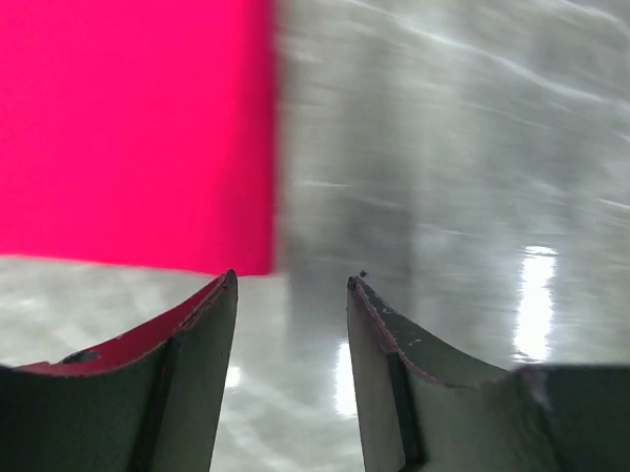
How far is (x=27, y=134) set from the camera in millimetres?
222

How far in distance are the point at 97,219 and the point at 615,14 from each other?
24.6 cm

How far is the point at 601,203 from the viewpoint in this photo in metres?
0.157

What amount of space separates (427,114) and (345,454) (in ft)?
0.513

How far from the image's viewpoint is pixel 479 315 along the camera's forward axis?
171 millimetres

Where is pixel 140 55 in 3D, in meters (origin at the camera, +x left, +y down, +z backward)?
(0.087, -0.090, -0.202)

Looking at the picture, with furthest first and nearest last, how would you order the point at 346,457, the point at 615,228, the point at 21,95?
the point at 21,95, the point at 346,457, the point at 615,228

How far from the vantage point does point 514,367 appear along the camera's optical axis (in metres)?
0.168

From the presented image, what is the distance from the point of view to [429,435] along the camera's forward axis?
5.5 cm

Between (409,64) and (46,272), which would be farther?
(46,272)

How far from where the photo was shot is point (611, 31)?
0.503 ft

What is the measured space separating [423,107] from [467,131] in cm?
2.1

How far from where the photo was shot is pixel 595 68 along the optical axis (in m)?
0.155

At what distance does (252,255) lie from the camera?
195 millimetres

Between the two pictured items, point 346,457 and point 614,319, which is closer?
point 614,319

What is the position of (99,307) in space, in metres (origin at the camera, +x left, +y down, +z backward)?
(0.118, 0.039, -0.222)

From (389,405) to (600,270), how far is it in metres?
0.129
